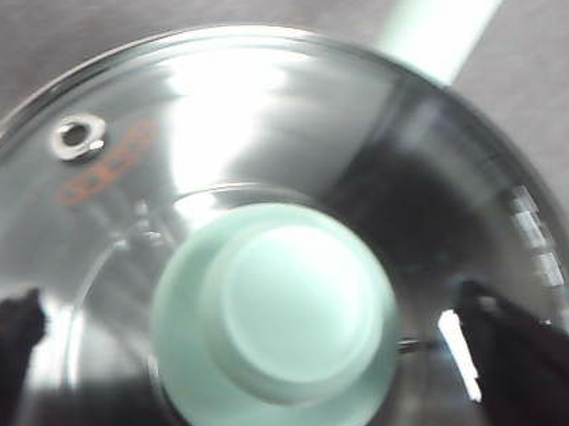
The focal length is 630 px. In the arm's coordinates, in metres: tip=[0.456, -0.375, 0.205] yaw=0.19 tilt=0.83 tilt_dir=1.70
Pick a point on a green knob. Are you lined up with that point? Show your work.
Green knob: pixel (277, 326)
Spot straight below the gripper: (254, 304)
Offset right in the picture ≈ 0.003 m
Offset up in the picture ≈ -0.008 m
Picture right, in the arm's axes = (cos(yaw), sin(yaw)) = (cos(0.19), sin(0.19)) = (0.982, 0.189)
Picture up, in the arm's axes = (-sin(yaw), cos(yaw)) = (-0.189, 0.982)
Move = offset right * picture right + offset up * picture up = 0.003 * (0.982, 0.189) + (-0.008) * (-0.189, 0.982) = (0.004, -0.007) m
Target = tip + move = (0.456, -0.375) + (0.004, -0.007) = (0.460, -0.382) m
Distance to move = sqrt(0.004^2 + (-0.007)^2) = 0.008 m
Lined up (within 0.02 m)? 0.008 < 0.02, so yes
